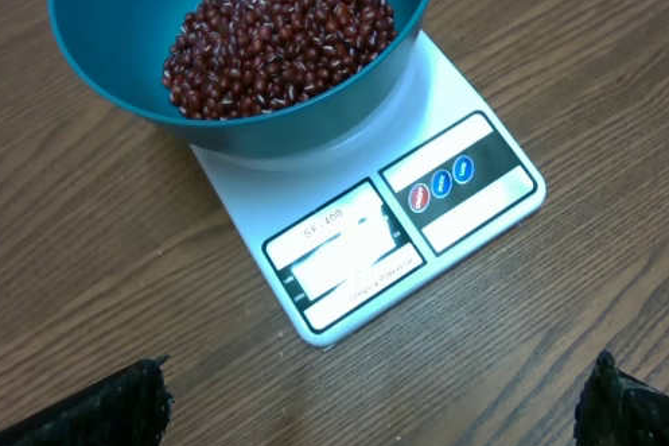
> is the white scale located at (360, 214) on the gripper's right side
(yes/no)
No
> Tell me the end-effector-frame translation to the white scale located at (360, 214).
Left: 1.1 cm, down: 2.1 cm, forward: 14.1 cm
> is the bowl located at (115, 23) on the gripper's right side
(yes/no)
No
